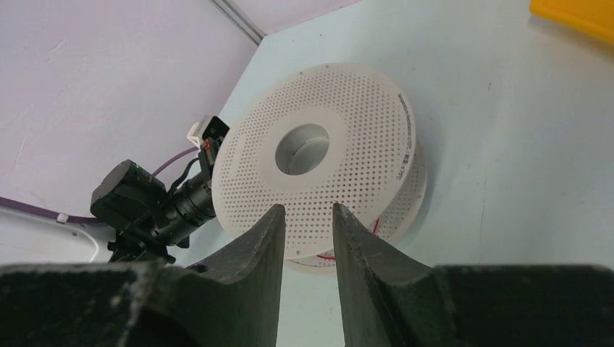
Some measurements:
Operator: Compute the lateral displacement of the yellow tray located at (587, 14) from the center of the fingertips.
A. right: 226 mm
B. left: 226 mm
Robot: A
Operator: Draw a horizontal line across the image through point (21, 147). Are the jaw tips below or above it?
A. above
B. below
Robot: B
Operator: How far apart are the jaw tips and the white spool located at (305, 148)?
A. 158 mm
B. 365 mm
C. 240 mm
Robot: A
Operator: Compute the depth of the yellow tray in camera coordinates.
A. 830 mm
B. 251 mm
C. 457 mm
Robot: B
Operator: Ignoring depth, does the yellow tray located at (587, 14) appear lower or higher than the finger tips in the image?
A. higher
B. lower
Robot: A
